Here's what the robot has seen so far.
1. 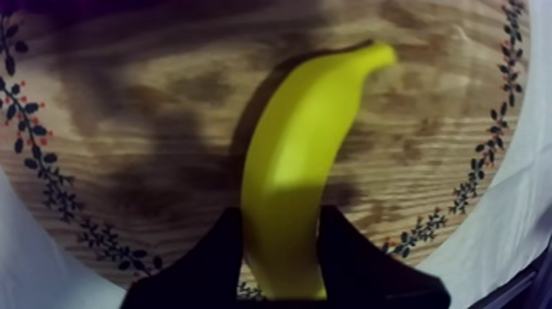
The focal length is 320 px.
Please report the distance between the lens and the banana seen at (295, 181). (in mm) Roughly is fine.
The photo places the banana seen at (295, 181) at a depth of 121 millimetres.

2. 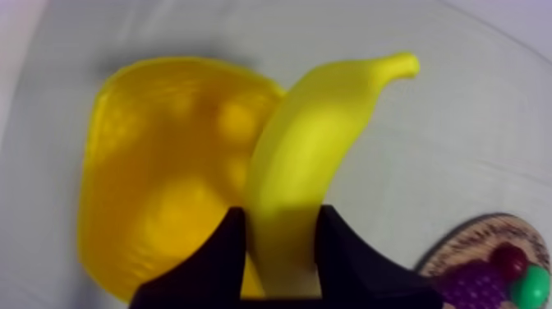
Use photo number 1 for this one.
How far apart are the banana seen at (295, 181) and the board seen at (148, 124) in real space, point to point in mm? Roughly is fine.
A string stretched from the banana seen at (295, 181) to the board seen at (148, 124) would measure 75 millimetres.

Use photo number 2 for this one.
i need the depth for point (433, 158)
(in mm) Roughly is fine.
In camera coordinates, point (433, 158) has a depth of 372 millimetres.

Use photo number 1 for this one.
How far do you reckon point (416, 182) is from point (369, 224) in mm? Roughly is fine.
In the real scene, point (416, 182) and point (369, 224) are separated by 38 millimetres, point to point.

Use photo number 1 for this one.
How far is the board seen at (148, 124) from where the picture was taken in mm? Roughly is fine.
The board seen at (148, 124) has a depth from the camera of 141 millimetres.

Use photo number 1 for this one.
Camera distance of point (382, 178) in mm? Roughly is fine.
Relative to the camera, point (382, 178) sits at a depth of 177 millimetres.

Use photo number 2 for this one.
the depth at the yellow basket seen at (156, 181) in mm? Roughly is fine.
Seen from the camera, the yellow basket seen at (156, 181) lies at a depth of 330 millimetres.

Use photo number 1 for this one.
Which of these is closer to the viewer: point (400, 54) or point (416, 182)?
Looking at point (400, 54) and point (416, 182), the camera sits closer to point (400, 54).

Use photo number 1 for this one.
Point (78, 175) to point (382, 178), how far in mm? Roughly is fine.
The Euclidean distance from point (78, 175) to point (382, 178) measures 165 millimetres.

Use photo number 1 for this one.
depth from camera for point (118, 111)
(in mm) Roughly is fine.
Point (118, 111) is at a depth of 135 millimetres.

